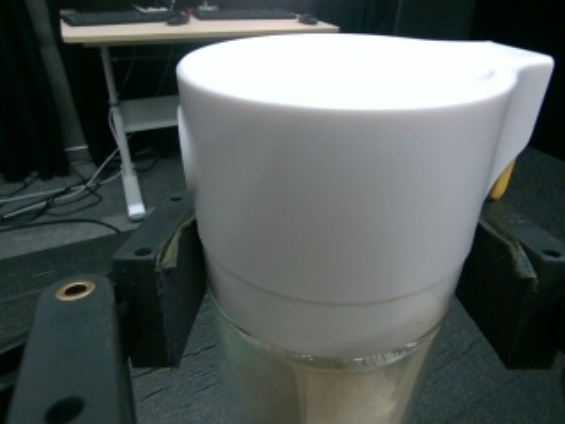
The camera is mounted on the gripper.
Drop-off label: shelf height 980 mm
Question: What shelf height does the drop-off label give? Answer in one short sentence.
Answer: The label gives a shelf height of 980 mm.

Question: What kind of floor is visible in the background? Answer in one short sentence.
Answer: The floor is dark grey and looks like carpet.

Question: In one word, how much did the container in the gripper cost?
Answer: Unknown

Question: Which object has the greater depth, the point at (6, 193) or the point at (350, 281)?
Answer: The point at (6, 193).

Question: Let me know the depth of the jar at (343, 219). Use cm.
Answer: 5.9 centimetres.

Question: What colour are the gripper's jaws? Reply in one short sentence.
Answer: The gripper's jaws are black.

